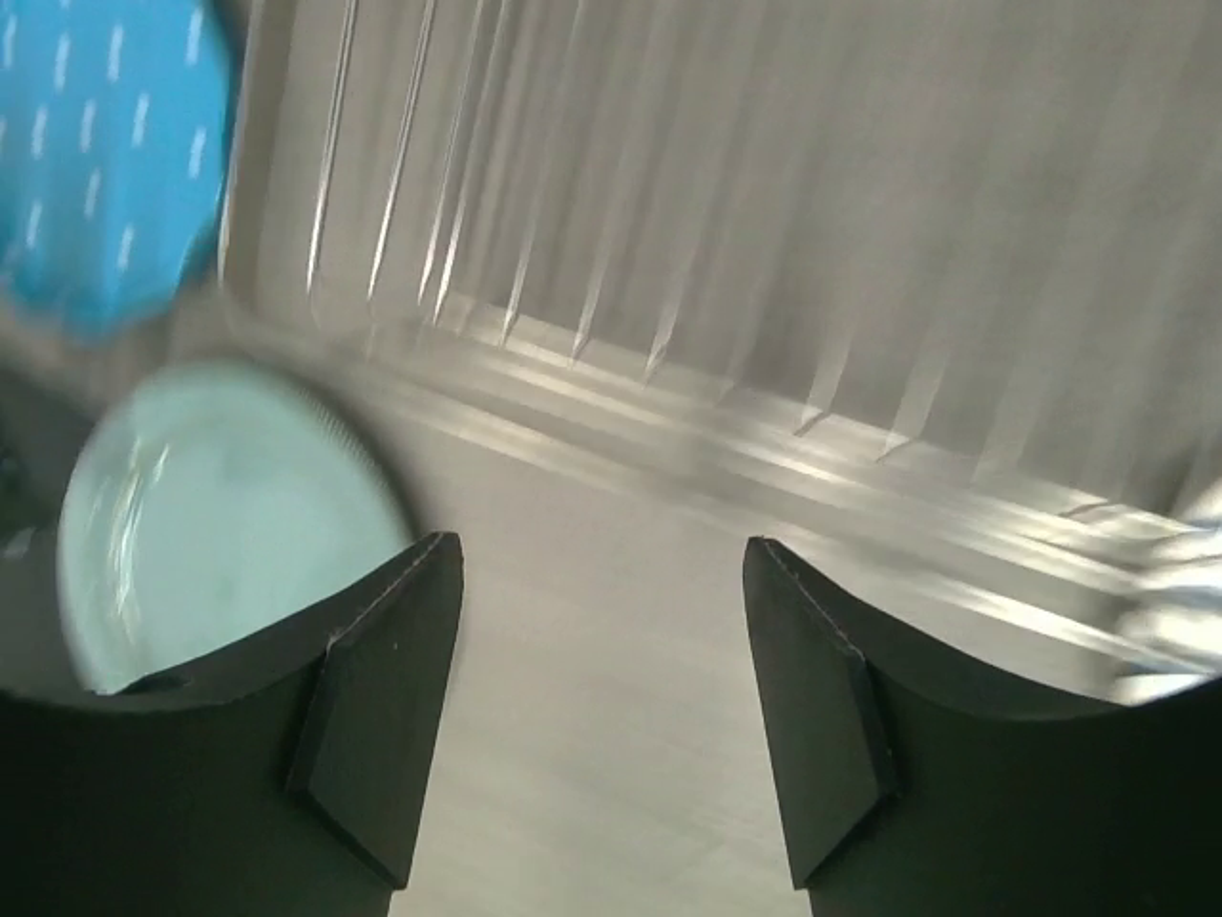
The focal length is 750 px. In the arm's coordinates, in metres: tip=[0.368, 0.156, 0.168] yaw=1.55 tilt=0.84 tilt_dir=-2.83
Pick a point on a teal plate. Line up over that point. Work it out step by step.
Teal plate: at (226, 505)
Going straight down, the gripper lands at: (735, 471)
Gap right in the image: about -0.261 m
Gap up in the image: about -0.030 m
Image right, in the arm's axes = (cos(yaw), sin(yaw)) = (cos(1.55), sin(1.55)) = (0.021, 1.000)
Image up, in the arm's axes = (-sin(yaw), cos(yaw)) = (-1.000, 0.021)
Move = gap right * image right + gap up * image up = -0.261 * (0.021, 1.000) + (-0.030) * (-1.000, 0.021) = (0.025, -0.262) m
Target = tip + move = (0.368, 0.156) + (0.025, -0.262) = (0.393, -0.106) m
Length of the move = sqrt(0.025^2 + (-0.262)^2) = 0.263 m
Lined up before moving (within 0.02 m)? 0.263 >= 0.02, so no
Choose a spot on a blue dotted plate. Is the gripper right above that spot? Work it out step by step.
Blue dotted plate: at (117, 86)
Going straight down, the gripper lands at: (735, 471)
Gap right in the image: about -0.297 m
Gap up in the image: about 0.172 m
Image right, in the arm's axes = (cos(yaw), sin(yaw)) = (cos(1.55), sin(1.55)) = (0.021, 1.000)
Image up, in the arm's axes = (-sin(yaw), cos(yaw)) = (-1.000, 0.021)
Move = gap right * image right + gap up * image up = -0.297 * (0.021, 1.000) + 0.172 * (-1.000, 0.021) = (-0.178, -0.293) m
Target = tip + move = (0.368, 0.156) + (-0.178, -0.293) = (0.190, -0.137) m
Length of the move = sqrt((-0.178)^2 + (-0.293)^2) = 0.343 m
Lined up (within 0.02 m)? 0.343 >= 0.02, so no
